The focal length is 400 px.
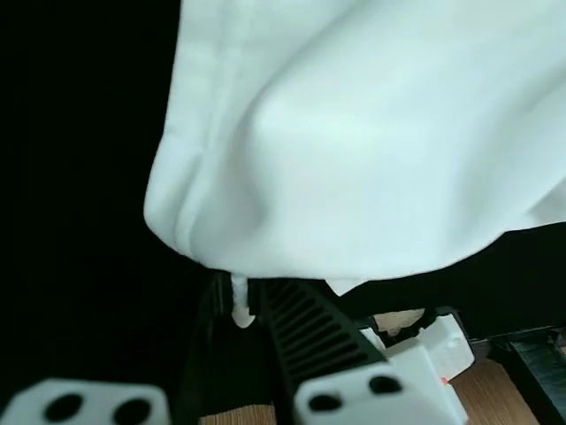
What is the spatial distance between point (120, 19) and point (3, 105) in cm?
5.2

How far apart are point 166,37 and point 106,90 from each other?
0.094ft

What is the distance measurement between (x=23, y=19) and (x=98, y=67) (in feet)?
0.082

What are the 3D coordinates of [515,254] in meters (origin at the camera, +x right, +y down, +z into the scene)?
(0.114, 0.019, 0.197)

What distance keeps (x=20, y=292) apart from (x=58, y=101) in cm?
9.3

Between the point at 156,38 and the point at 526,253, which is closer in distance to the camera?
the point at 156,38

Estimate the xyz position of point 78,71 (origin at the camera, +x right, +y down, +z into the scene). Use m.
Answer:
(-0.069, -0.049, 0.135)

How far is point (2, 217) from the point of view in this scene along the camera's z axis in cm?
16.0

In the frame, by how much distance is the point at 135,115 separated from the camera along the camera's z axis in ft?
0.472

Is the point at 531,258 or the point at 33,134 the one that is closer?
the point at 33,134

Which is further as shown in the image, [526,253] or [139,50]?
[526,253]

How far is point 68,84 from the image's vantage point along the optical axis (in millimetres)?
137

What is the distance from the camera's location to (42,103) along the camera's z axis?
0.139 meters

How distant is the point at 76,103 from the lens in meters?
0.140

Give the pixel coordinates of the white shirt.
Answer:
(371, 150)

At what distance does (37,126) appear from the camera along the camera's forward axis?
0.143m

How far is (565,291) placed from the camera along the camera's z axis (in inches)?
8.45

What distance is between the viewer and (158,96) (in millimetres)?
141
